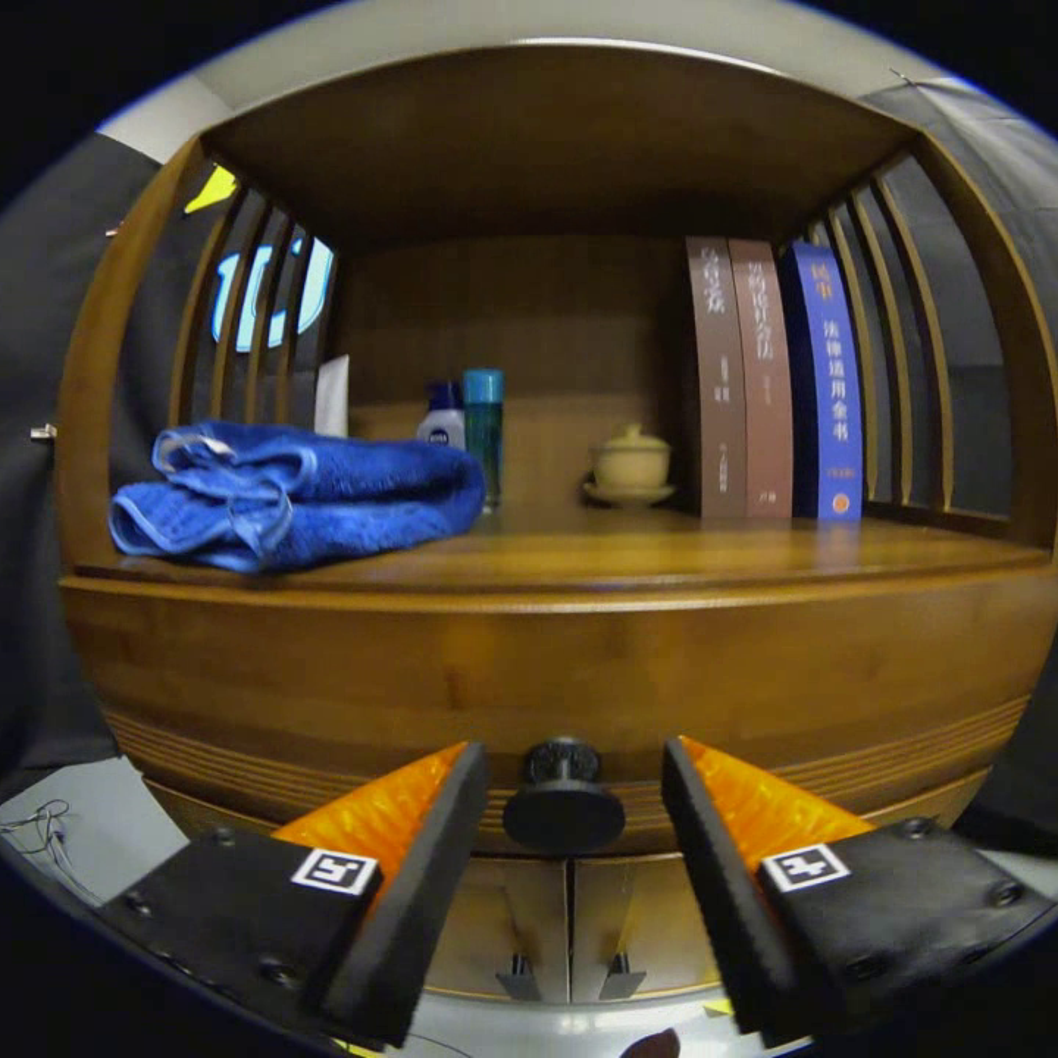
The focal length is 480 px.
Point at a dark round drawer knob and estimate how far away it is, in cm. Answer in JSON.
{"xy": [565, 803], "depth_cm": 12.1}
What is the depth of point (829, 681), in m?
0.163
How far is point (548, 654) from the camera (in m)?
0.159
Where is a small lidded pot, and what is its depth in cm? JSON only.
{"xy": [631, 463], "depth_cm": 40.4}
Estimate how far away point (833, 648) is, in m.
0.160
